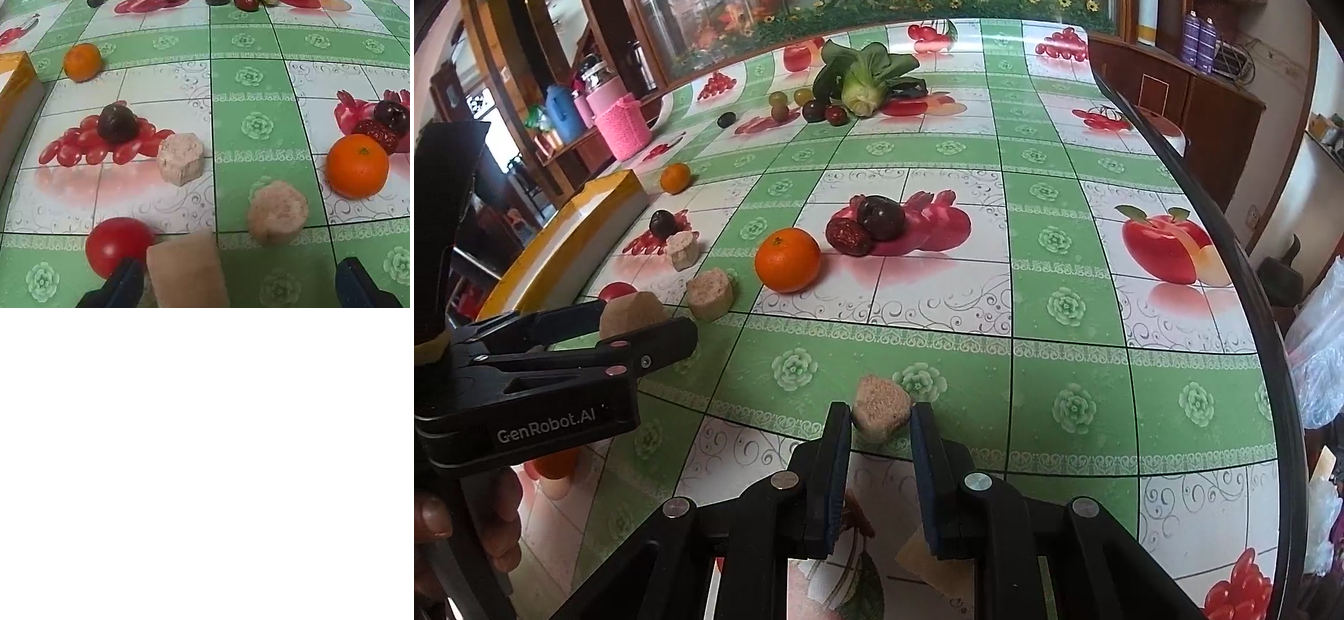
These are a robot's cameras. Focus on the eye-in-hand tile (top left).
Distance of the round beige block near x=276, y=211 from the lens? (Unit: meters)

Close to 0.141 meters.

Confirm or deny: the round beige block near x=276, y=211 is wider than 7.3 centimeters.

No

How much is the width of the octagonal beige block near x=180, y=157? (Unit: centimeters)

2.5 centimeters or so.

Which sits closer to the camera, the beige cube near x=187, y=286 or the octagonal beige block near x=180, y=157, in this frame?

The nearer one is the beige cube.

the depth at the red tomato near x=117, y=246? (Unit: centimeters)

11.9 centimeters, roughly.

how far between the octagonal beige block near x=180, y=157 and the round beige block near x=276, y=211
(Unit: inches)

About 2.2 inches.

